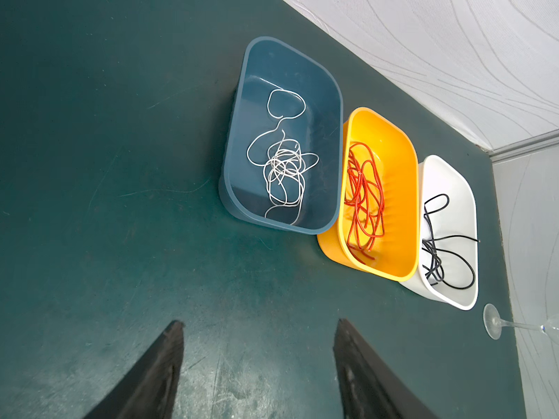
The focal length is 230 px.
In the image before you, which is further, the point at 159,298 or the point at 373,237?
the point at 373,237

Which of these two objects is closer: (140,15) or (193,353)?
(193,353)

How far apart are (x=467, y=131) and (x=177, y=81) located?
0.761 metres

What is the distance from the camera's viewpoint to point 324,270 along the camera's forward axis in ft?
1.208

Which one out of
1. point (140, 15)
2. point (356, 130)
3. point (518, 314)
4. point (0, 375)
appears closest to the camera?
point (0, 375)

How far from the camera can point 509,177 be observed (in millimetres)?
735

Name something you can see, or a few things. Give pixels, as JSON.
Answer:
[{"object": "white cable", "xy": [284, 170]}, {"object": "red cable", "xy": [364, 195]}, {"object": "black cable", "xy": [435, 250]}]

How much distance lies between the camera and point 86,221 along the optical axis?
8.89 inches

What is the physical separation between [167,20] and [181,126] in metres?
0.150

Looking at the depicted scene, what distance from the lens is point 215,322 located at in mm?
274

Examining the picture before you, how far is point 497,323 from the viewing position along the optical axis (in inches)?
22.64

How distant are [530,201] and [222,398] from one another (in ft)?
2.866

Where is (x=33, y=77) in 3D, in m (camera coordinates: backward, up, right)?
(-0.222, 0.131, -0.262)

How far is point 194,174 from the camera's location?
291 mm

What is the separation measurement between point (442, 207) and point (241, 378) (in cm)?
51.4

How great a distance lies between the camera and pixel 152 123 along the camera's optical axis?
0.905 ft

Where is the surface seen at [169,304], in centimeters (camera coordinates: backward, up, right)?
(-25.3, -9.8, -12.3)

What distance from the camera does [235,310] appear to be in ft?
0.947
